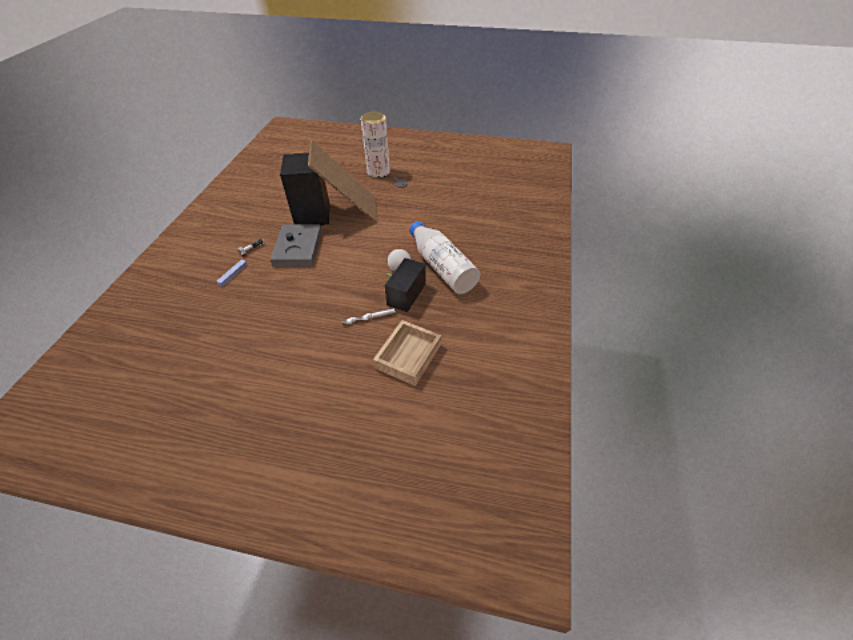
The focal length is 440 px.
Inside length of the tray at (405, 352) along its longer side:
8 cm
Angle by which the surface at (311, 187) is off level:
90°
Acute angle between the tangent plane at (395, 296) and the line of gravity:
1°
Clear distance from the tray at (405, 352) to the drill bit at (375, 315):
3 cm
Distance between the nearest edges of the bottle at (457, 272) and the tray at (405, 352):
10 cm
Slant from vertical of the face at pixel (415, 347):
90°
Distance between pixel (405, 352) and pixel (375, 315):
9 cm
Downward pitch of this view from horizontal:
49°
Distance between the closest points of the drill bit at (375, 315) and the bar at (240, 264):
24 cm
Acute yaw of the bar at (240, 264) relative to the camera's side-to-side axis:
63°
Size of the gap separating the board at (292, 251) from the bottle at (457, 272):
18 cm
